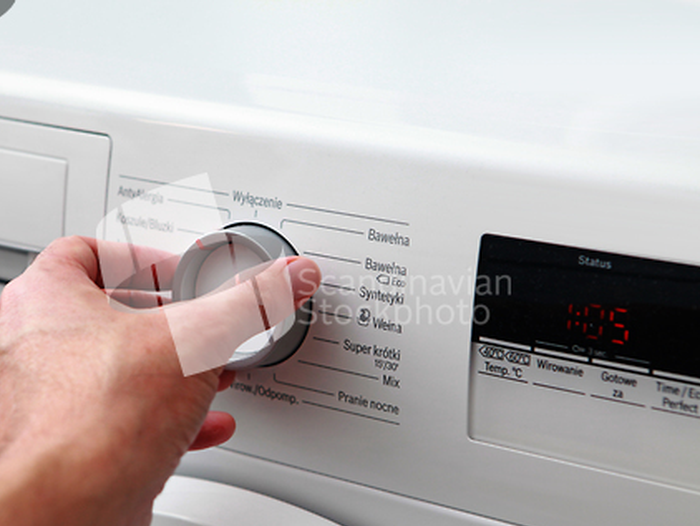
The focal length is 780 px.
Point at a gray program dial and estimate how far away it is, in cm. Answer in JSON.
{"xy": [224, 267], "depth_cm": 29.1}
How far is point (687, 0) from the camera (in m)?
0.296
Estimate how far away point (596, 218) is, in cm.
25.5
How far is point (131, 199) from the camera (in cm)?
31.2
